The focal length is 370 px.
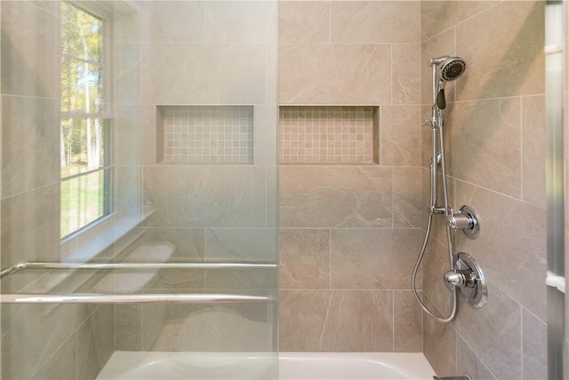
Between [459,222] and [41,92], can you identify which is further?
[459,222]

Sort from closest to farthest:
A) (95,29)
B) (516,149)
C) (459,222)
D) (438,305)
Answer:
(95,29)
(516,149)
(459,222)
(438,305)

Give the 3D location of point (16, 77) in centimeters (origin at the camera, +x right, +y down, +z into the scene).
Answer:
(-66, -28, 92)

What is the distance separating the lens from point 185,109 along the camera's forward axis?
907 millimetres

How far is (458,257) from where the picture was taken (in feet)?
4.82

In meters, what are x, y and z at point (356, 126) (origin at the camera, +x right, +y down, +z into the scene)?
(0.37, -0.32, 1.92)

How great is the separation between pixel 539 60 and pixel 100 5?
1.12 m

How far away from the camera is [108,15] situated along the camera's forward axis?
89 centimetres

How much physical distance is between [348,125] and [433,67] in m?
0.50

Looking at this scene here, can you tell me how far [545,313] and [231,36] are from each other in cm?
107

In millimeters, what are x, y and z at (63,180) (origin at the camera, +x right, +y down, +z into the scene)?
(-545, -24, 923)

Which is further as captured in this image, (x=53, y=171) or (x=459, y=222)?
(x=459, y=222)

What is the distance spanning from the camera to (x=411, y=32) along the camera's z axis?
181 cm

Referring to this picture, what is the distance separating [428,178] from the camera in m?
1.77

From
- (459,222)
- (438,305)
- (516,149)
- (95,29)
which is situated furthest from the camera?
(438,305)

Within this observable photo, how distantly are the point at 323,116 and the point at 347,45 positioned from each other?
35 cm

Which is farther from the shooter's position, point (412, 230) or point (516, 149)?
point (412, 230)

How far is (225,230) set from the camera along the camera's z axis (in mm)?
933

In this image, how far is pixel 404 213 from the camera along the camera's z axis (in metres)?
1.85

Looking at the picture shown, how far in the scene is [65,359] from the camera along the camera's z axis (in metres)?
0.92

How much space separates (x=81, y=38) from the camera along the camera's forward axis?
2.91 ft

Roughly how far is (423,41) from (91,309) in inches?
68.5

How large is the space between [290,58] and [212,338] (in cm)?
136
